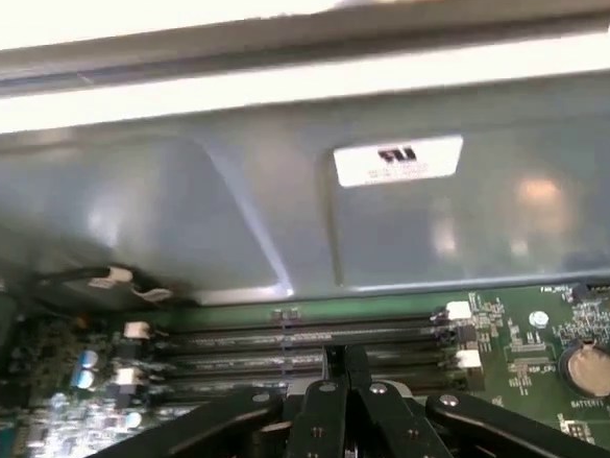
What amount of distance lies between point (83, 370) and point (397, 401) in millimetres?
156

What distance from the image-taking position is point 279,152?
96mm

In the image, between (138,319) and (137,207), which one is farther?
(138,319)

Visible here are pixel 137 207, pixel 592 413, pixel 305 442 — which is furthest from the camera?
pixel 592 413

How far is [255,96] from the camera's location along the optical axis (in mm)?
66

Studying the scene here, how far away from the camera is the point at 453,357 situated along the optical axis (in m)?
0.172

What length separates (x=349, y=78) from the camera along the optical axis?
0.065 m

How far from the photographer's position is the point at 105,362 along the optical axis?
0.661 feet

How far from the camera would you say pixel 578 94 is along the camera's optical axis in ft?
0.264

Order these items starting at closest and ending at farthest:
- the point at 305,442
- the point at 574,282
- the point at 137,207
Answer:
the point at 305,442
the point at 137,207
the point at 574,282

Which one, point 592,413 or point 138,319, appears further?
point 138,319

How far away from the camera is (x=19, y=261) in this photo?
15.3cm

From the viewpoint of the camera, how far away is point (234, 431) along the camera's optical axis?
97 mm

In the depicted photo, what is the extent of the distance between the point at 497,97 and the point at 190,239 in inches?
4.24

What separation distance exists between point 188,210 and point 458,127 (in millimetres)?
81

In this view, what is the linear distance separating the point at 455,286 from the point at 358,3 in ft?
0.504

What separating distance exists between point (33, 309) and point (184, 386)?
8.5 centimetres

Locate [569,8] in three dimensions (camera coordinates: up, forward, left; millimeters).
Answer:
(35, 64, -42)

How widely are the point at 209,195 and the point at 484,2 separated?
3.24 inches

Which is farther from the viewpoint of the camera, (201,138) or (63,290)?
(63,290)

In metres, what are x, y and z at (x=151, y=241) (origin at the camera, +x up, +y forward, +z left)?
(-0.004, 0.147, 0.055)

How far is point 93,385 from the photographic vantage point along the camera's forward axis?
19.3 cm

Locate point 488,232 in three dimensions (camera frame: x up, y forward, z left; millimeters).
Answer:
(-1, 142, -64)
